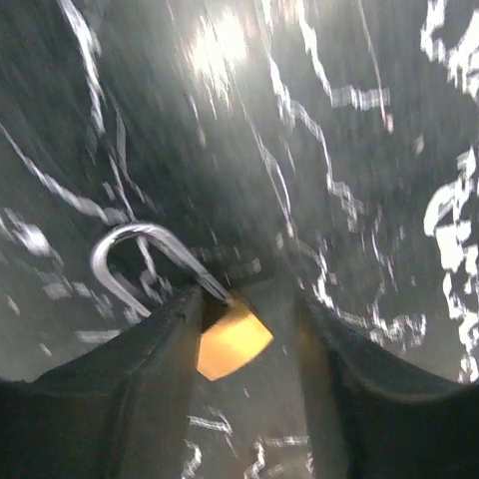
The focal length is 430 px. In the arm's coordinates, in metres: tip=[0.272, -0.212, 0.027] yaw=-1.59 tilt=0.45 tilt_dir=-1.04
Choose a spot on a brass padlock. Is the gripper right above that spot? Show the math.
Brass padlock: at (237, 336)
Going straight down, the gripper lands at: (236, 280)
Offset right in the image: about -0.005 m
Offset up in the image: about -0.014 m
Image right, in the arm's axes = (cos(yaw), sin(yaw)) = (cos(-1.59), sin(-1.59)) = (-0.019, -1.000)
Image up, in the arm's axes = (-sin(yaw), cos(yaw)) = (1.000, -0.019)
Move = offset right * image right + offset up * image up = -0.005 * (-0.019, -1.000) + (-0.014) * (1.000, -0.019) = (-0.014, 0.005) m
Goal = tip + move = (0.272, -0.212) + (-0.014, 0.005) = (0.258, -0.207) m
Distance to move = sqrt((-0.014)^2 + 0.005^2) = 0.015 m
Lined up (within 0.02 m)? 0.015 < 0.02, so yes
